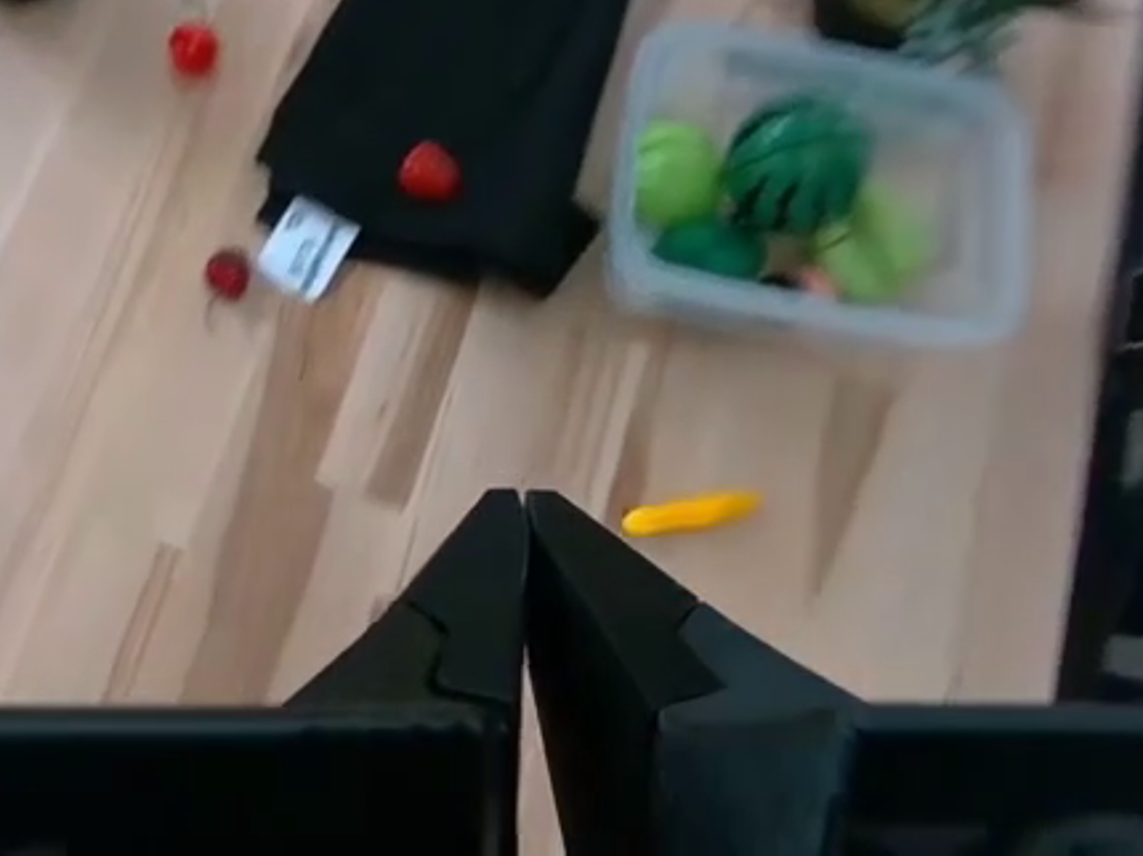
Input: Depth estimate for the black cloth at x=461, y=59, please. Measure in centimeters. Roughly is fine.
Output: About 44 cm.
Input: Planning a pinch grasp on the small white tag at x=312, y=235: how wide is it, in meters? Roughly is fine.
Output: About 0.04 m.
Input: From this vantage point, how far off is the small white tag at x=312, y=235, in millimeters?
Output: About 419 mm.
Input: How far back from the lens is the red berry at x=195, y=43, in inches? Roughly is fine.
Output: About 17 in.
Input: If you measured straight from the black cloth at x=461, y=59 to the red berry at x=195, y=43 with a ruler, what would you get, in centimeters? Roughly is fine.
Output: About 13 cm.
